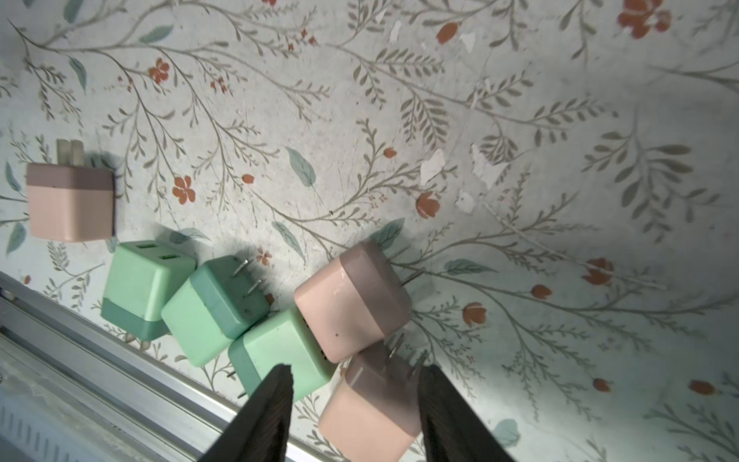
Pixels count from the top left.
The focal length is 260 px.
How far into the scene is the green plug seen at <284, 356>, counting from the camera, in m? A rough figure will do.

about 0.13 meters

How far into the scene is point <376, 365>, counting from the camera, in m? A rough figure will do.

about 0.13 meters

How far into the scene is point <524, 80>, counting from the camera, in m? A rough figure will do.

about 0.13 meters

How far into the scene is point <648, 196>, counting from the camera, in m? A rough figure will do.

about 0.12 meters

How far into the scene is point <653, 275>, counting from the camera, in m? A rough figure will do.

about 0.12 meters

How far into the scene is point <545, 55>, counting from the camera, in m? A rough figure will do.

about 0.12 meters

